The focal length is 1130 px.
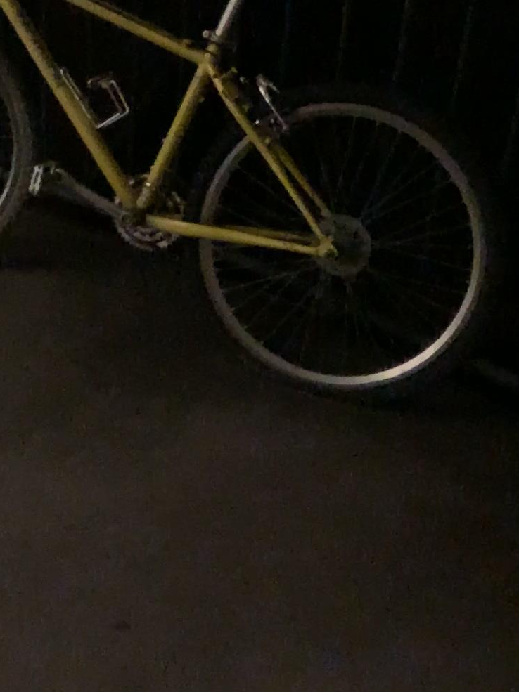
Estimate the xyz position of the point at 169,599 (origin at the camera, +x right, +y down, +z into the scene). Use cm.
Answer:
(-14, 40, 184)

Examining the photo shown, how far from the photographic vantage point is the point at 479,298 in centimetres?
219

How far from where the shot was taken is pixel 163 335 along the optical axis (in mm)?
2399

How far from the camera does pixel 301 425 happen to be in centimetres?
221

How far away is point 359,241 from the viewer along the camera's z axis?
7.44 feet

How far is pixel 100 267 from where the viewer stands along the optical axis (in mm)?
2582

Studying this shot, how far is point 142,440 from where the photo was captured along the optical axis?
2.14 metres

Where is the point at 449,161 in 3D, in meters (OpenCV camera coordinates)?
(0.36, -0.35, 2.12)

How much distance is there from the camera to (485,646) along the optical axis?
182cm

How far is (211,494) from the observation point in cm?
204

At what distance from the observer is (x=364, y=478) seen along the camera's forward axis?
210 centimetres

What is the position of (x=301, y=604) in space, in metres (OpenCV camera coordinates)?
(0.06, 0.41, 1.86)
